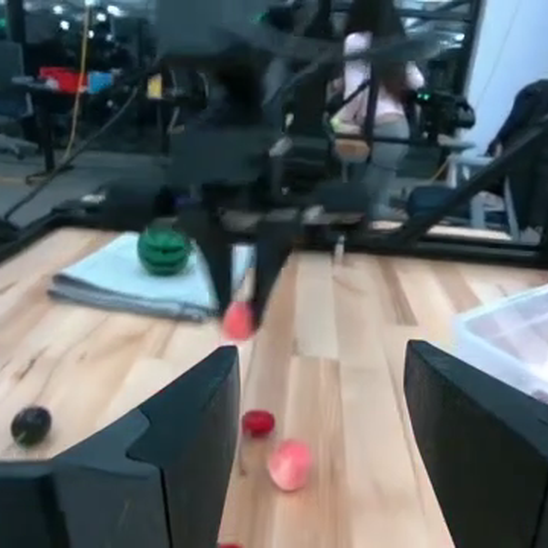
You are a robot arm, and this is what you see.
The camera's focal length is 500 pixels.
With the dark cherry at column 31, row 426 as the reference, is the red cherry at column 258, row 419 to its left or right in the image?
Right.
Is the dark cherry at column 31, row 426 too big across to fit between gripper fingers set to 0.49 in?
Yes.
